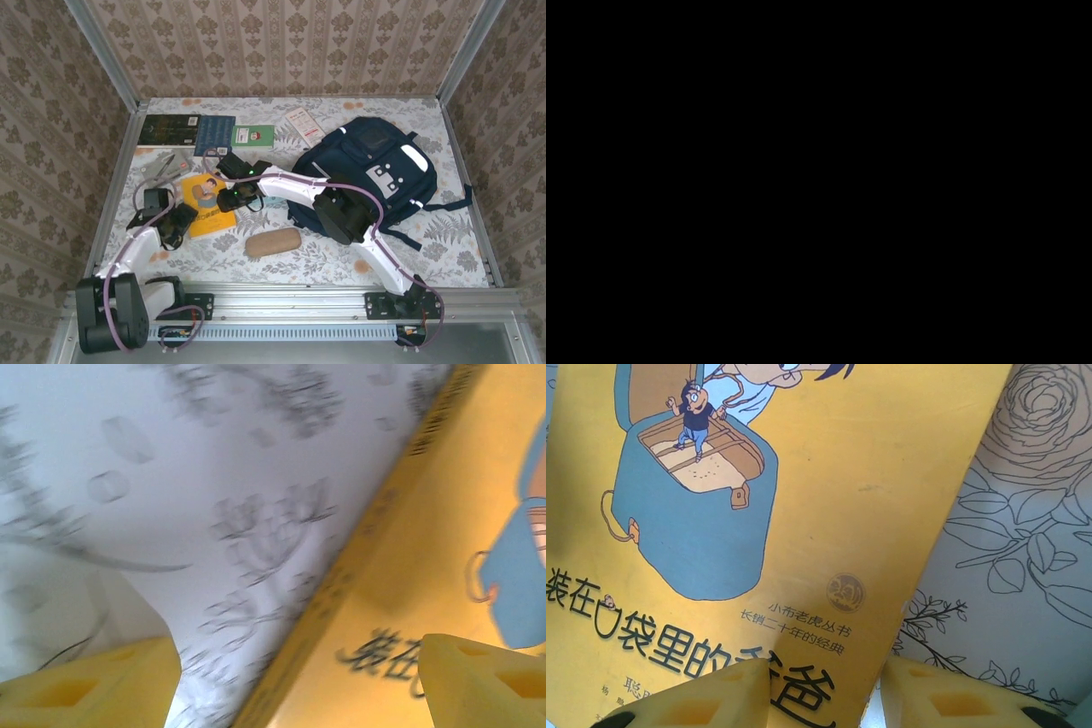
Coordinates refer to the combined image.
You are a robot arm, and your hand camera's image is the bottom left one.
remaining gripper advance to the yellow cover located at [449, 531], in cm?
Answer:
2.4 cm
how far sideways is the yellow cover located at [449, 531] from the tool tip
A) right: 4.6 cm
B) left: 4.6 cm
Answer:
A
